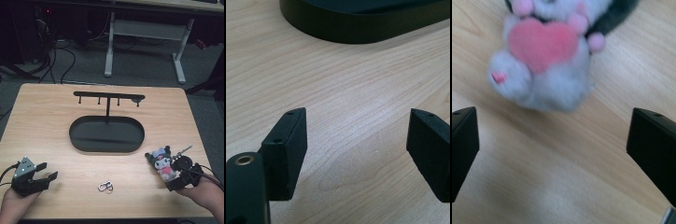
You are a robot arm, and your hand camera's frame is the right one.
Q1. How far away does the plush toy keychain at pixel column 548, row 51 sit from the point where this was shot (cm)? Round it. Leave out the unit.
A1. 9

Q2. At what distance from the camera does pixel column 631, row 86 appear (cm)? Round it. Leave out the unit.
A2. 16

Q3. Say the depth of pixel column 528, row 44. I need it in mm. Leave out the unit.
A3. 87

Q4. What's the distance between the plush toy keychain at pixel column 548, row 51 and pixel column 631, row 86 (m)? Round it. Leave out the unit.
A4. 0.09

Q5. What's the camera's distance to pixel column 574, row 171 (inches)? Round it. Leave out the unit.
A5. 6

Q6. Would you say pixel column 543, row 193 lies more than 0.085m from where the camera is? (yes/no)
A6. Yes.

